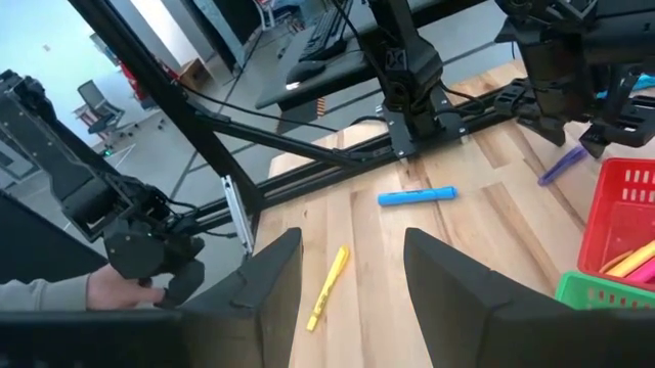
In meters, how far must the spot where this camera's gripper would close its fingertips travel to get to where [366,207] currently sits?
0.459

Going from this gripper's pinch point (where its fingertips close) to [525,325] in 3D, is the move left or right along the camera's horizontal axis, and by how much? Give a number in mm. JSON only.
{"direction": "right", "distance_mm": 21}

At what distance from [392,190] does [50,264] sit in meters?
2.261

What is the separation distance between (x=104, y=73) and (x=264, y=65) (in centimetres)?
244.4

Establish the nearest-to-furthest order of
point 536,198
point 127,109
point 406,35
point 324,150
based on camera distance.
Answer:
point 536,198 → point 406,35 → point 324,150 → point 127,109

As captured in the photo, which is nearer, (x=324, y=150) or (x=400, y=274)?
(x=400, y=274)

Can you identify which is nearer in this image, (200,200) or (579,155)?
(579,155)

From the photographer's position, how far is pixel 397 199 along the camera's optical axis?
0.526m

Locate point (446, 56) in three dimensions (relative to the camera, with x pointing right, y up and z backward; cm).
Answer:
(97.6, 103.2, -262.9)

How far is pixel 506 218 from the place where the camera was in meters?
0.430

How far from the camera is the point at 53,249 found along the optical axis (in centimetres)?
200.3

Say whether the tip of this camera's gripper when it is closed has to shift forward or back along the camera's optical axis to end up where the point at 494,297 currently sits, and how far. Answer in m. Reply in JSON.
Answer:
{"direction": "back", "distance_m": 0.047}

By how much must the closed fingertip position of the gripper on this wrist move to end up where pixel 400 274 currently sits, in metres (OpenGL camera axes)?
(0.091, -0.099, -0.332)

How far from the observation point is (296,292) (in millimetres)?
91

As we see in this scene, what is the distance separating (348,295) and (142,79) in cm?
45.2

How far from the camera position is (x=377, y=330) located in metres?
0.401

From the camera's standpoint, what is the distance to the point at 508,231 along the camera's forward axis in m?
0.416

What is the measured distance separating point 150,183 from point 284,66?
9.843 feet

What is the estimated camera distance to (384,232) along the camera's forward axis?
19.92 inches

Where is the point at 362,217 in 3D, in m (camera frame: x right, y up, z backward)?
(0.064, -0.052, -0.550)

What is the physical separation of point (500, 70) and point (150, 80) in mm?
652

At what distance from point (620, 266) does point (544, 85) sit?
0.198m

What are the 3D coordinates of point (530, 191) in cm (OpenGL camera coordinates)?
(27.7, -0.8, -44.2)

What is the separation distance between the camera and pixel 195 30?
540.5 cm

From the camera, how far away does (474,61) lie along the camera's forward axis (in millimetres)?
2390

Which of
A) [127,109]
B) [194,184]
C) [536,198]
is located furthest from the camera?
[127,109]

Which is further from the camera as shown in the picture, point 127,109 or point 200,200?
point 127,109
